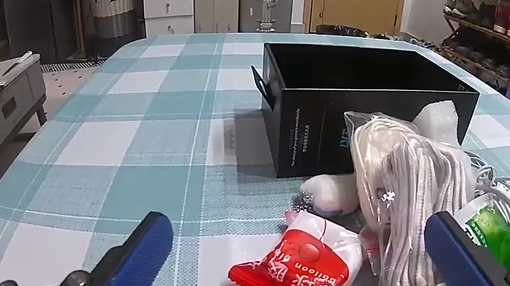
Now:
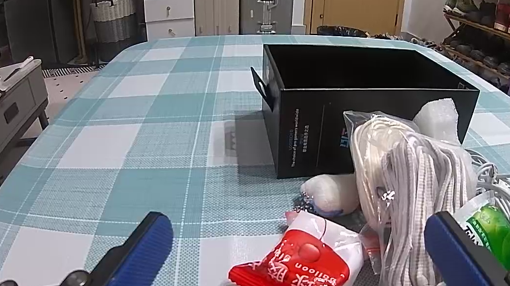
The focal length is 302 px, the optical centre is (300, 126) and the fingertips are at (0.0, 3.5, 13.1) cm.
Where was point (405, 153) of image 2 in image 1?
[406, 154]
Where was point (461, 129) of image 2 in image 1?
[461, 132]
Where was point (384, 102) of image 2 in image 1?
[384, 103]
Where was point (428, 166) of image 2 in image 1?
[428, 168]
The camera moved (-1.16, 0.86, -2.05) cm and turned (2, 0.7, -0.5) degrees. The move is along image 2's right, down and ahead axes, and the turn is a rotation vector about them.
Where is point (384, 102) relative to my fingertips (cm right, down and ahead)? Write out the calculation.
Same point in image 1: (384, 103)
Lens distortion: too large to triangulate
Depth ≈ 21.2 cm
Right of the camera ≈ 6.1 cm
Down from the camera ≈ -1.8 cm
From the fingertips = (right, down, depth) − fingertips = (6.1, -1.8, 21.2) − (0.0, 3.5, 13.1) = (6.1, -5.3, 8.1) cm
Between the fingers? no
